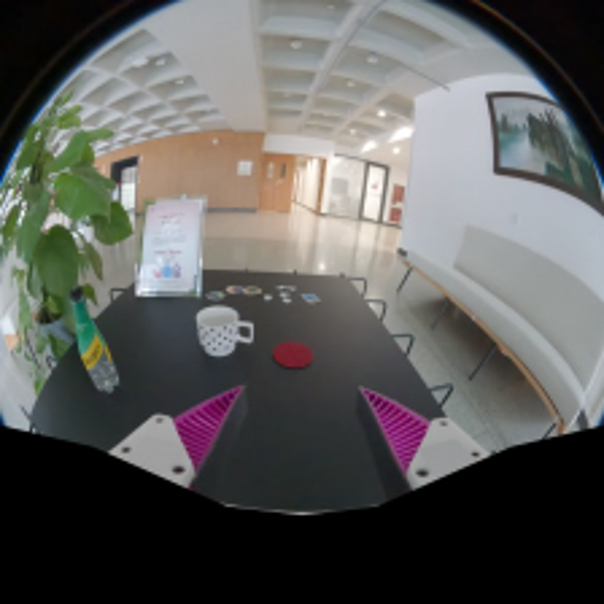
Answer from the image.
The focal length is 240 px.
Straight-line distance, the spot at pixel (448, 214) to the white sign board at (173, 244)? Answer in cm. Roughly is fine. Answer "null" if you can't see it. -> Roughly 280 cm
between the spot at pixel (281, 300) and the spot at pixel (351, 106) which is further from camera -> The spot at pixel (351, 106)
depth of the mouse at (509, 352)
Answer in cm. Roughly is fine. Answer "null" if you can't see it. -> null
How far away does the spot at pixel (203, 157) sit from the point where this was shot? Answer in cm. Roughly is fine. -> Roughly 563 cm
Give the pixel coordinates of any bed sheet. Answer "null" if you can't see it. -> null
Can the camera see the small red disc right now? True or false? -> True
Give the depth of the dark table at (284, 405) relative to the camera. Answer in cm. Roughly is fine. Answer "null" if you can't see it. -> Roughly 38 cm
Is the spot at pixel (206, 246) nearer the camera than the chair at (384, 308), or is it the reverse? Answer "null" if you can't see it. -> The chair at (384, 308)
